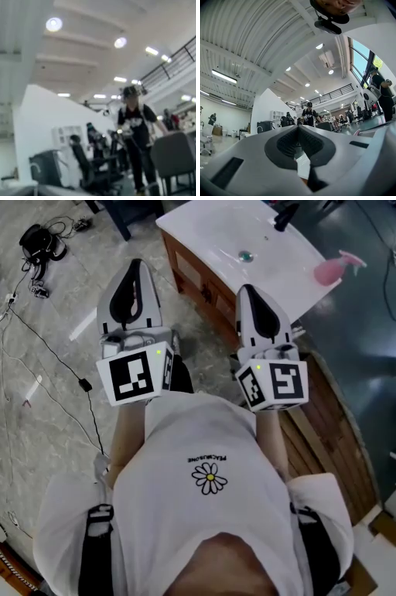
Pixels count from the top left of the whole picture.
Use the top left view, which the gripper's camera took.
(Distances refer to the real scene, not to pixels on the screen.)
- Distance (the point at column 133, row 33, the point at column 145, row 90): 2.73 m
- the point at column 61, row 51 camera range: 6.57 m
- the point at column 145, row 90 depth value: 6.81 m
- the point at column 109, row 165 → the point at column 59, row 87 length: 7.20 m
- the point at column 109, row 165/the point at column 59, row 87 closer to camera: the point at column 109, row 165
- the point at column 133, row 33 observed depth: 6.69 m
